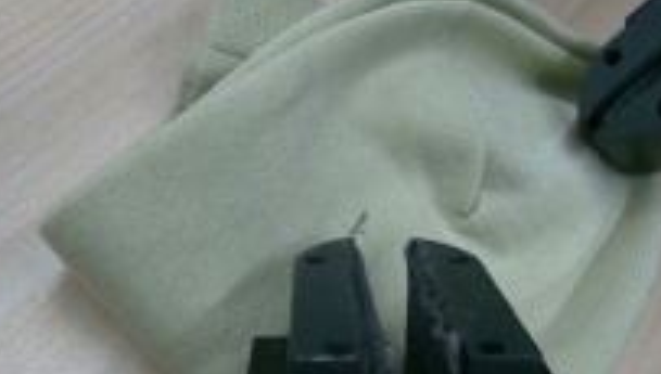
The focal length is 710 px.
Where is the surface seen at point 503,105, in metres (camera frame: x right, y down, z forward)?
(0.030, -0.014, 0.125)

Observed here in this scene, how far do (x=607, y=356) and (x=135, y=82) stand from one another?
9.7 centimetres

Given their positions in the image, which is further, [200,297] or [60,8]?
[60,8]

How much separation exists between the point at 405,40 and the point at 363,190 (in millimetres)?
27

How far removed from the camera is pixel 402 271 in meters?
0.106

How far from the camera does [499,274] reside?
0.113 meters

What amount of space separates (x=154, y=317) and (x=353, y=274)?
2.6 cm

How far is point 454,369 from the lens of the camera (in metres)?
0.074

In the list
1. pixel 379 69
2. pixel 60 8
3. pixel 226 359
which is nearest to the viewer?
pixel 226 359

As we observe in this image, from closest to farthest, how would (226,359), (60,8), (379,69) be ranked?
(226,359) → (379,69) → (60,8)

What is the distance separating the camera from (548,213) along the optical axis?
11.9cm

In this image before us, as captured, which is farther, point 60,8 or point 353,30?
point 60,8

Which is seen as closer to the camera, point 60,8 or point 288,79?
point 288,79

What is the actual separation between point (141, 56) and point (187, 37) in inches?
0.42

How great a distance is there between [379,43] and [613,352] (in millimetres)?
62

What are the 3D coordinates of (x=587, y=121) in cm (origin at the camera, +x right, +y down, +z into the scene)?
(4.1, -1.0, 11.5)

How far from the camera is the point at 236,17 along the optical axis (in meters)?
0.131

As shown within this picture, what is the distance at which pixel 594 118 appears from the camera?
0.392ft

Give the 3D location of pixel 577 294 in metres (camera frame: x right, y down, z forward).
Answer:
(0.041, 0.018, 0.117)

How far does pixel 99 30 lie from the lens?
14.1 cm

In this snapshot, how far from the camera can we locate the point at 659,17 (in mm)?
123

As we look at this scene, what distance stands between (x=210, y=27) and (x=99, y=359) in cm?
6.3

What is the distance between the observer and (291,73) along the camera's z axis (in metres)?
0.104
